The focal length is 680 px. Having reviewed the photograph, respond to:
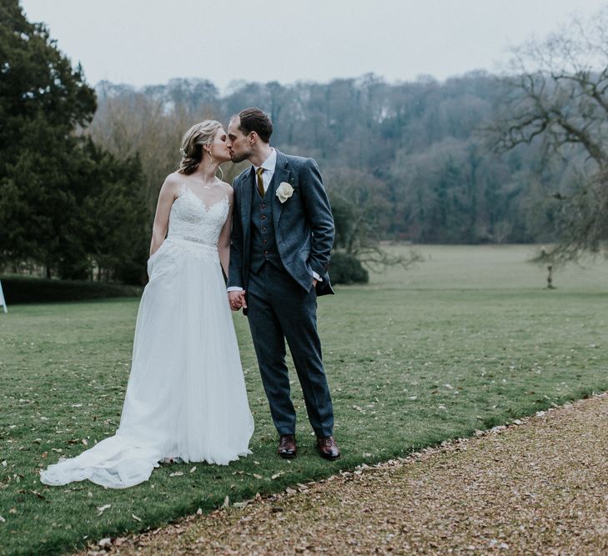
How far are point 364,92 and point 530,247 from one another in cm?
2296

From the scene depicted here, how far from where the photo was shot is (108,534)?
351 cm

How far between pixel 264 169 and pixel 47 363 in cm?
627

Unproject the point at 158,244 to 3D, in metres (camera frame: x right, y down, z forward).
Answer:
(-1.05, -0.24, 4.91)

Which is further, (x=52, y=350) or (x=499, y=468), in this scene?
(x=52, y=350)

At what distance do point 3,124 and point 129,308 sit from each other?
1014 centimetres

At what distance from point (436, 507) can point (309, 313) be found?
1.53m

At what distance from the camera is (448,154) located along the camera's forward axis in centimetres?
6109

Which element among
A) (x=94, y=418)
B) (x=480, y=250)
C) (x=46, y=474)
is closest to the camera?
(x=46, y=474)

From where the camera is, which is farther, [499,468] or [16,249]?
[16,249]

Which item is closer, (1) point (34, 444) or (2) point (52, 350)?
(1) point (34, 444)

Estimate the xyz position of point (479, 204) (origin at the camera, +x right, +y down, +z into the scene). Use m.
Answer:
(15.93, -6.64, 61.56)

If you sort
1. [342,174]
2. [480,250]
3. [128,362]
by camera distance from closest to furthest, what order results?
1. [128,362]
2. [342,174]
3. [480,250]

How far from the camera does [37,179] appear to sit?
23875 mm

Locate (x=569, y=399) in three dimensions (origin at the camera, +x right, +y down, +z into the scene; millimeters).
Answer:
(2820, 1294, 7230)

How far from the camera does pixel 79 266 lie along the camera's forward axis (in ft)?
86.4

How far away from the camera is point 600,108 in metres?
31.7

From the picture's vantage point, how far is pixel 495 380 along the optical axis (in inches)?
327

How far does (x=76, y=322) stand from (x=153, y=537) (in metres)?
13.5

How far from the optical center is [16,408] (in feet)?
21.7

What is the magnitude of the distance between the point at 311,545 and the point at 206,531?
58cm

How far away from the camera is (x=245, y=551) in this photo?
332 cm

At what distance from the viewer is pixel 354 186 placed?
44531 mm
